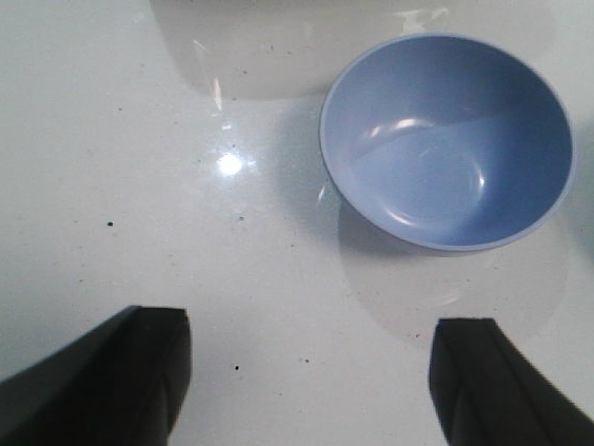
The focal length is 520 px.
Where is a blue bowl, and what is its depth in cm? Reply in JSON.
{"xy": [448, 142], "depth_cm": 32.9}
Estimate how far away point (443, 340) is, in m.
0.101
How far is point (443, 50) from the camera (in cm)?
30.7
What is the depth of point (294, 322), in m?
0.288
